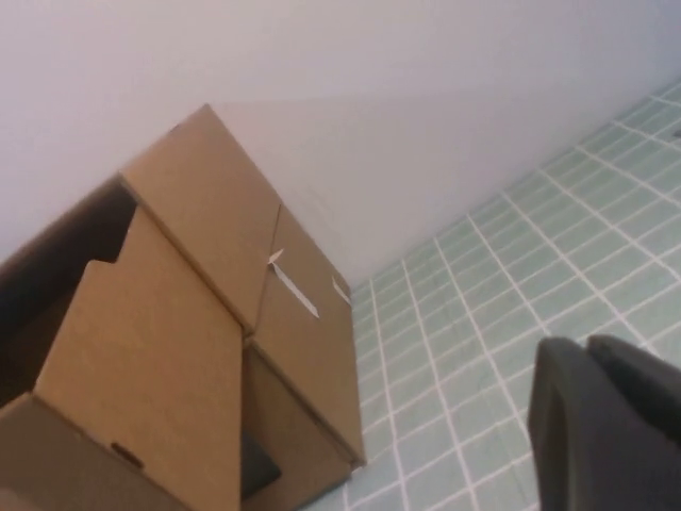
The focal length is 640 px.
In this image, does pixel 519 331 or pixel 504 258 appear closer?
pixel 519 331

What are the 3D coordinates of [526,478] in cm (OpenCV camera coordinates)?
(11.5, 12.8, 38.5)

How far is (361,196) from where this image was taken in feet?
2.429

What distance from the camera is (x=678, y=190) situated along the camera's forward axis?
20.81 inches

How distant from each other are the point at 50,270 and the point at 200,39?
0.294m

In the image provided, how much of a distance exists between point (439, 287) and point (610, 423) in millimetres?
575

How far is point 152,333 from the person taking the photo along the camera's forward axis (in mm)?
339

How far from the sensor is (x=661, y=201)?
53.1 centimetres

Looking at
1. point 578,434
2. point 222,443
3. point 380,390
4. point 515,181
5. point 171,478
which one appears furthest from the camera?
point 515,181

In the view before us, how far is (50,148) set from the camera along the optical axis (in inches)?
27.21

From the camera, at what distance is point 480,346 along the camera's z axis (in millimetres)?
525

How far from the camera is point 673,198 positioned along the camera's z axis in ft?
1.719

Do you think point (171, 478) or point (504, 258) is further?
point (504, 258)

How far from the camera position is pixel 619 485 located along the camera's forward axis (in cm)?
6.6

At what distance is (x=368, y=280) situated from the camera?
786mm

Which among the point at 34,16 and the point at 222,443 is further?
the point at 34,16

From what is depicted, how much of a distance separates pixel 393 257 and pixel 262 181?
186 millimetres

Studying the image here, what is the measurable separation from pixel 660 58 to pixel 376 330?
426 millimetres

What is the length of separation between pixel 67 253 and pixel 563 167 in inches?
19.85

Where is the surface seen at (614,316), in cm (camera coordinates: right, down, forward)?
(19.7, 3.8, 45.1)

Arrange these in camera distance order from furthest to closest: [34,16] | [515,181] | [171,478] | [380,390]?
[515,181]
[34,16]
[380,390]
[171,478]

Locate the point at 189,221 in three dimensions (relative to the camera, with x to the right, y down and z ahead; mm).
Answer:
(-101, -29, 456)

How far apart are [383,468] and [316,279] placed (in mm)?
248
